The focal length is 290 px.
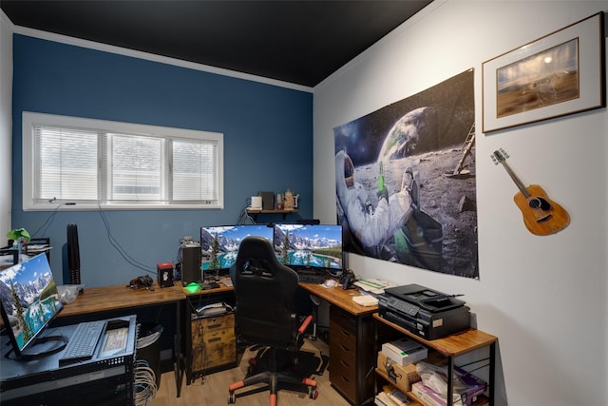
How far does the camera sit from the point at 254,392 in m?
2.29

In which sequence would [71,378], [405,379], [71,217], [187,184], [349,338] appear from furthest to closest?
[187,184] → [71,217] → [349,338] → [405,379] → [71,378]

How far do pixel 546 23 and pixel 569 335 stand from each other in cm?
158

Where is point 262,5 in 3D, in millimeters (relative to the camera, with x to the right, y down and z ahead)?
(-303, -1448, 2113)

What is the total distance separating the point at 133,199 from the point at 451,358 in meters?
2.88

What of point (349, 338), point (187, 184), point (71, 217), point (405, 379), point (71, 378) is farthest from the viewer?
point (187, 184)

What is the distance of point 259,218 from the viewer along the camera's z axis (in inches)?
134

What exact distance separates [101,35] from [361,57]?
7.70 ft

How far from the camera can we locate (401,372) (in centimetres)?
180

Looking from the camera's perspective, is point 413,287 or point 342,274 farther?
point 342,274

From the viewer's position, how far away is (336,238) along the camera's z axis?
2.78 meters

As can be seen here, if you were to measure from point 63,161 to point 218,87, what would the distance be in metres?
1.61

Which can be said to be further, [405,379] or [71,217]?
[71,217]

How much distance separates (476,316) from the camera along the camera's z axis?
183 cm

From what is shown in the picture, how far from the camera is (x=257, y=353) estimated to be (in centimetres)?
291

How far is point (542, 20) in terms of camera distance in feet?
4.97

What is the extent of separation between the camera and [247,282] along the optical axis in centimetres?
209

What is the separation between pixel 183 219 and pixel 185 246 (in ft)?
1.50

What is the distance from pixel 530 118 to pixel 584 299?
94cm

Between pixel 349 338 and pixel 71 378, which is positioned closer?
pixel 71 378

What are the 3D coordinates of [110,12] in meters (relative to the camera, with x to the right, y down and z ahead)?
(-1.48, -1.45, 2.21)

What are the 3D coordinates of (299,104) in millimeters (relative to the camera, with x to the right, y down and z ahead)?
(-54, -1246, 3635)

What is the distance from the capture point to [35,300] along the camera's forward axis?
1498 millimetres
